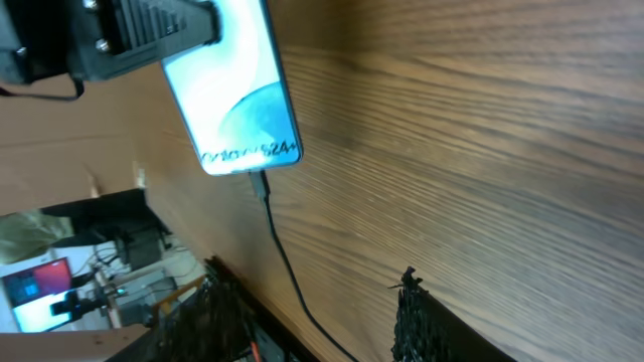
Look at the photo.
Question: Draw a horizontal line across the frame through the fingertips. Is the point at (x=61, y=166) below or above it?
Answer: above

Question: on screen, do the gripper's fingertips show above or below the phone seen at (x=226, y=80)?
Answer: below

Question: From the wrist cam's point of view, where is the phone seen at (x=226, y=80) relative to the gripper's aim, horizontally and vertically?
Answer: left 55 mm / up 44 mm

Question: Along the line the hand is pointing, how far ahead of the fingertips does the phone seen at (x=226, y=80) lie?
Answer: 126 mm

